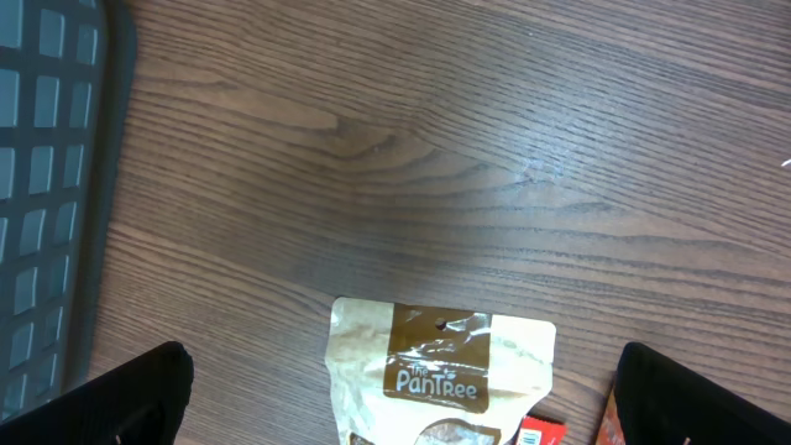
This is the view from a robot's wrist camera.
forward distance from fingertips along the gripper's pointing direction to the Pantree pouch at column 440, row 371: 5.1 inches.
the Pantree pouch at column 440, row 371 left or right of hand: Right.
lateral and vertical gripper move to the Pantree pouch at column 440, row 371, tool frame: 1.2 inches right and 5.4 inches down.
